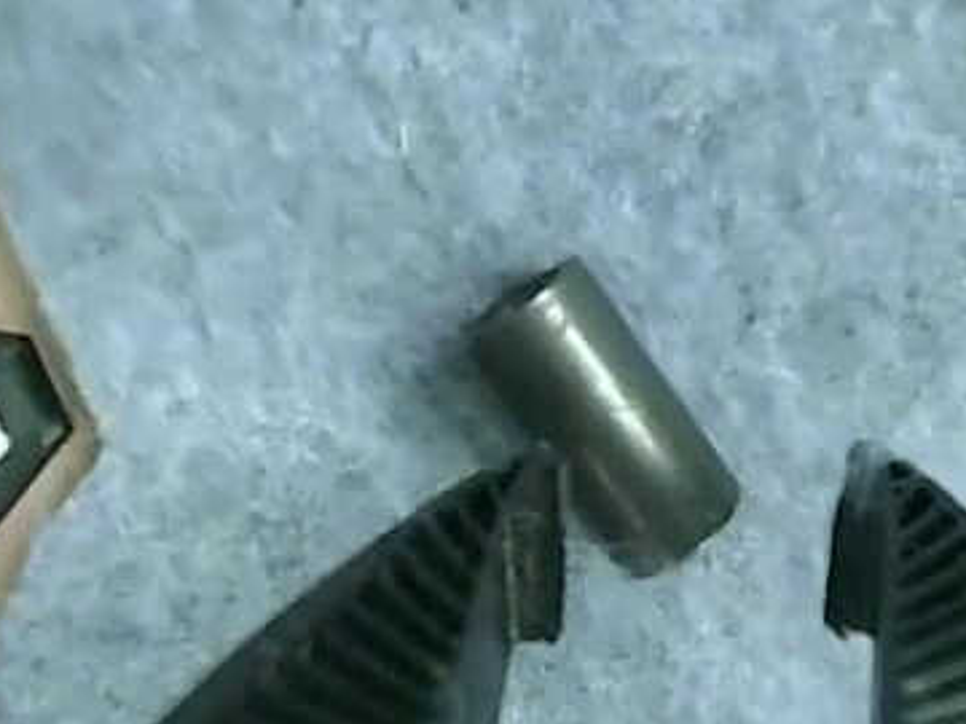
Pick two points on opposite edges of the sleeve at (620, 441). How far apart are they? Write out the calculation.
Physical span ≈ 3.6 cm
Opposite edges: (510, 286), (697, 549)
Span in the image = √((697 - 510)² + (549 - 286)²) = 323 px
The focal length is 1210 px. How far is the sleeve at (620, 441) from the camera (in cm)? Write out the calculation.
Depth = focal length · physical span / span in the image = 1210 · 3.6 / 323 = 13.5 cm
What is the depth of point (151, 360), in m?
0.147
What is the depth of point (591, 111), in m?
0.144
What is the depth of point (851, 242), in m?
0.147
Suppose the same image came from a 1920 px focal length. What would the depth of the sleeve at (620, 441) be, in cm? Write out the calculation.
Depth = focal length · physical span / span in the image = 1920 · 3.6 / 323 = 21.4 cm
